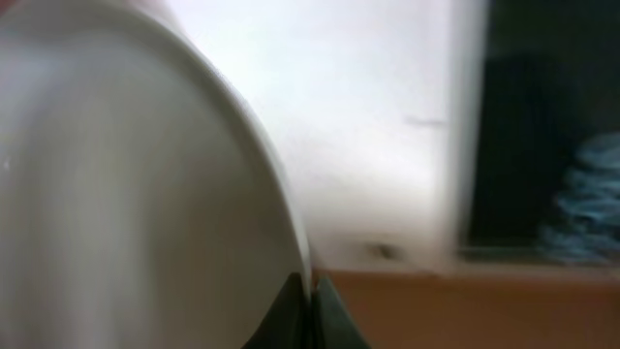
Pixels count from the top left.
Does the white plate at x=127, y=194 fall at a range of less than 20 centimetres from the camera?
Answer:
Yes
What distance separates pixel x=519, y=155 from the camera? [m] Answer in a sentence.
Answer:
Measured from the camera, pixel x=519, y=155 is 0.524 metres away.
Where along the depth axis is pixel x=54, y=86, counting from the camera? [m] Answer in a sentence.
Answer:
From where the picture was taken, pixel x=54, y=86 is about 0.121 metres away.
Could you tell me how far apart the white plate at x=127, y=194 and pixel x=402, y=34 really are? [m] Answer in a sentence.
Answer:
Taking depth into account, the white plate at x=127, y=194 and pixel x=402, y=34 are 0.365 metres apart.
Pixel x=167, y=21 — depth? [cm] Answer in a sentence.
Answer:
Measured from the camera, pixel x=167, y=21 is 42.8 centimetres away.
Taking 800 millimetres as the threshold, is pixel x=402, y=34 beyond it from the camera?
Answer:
No
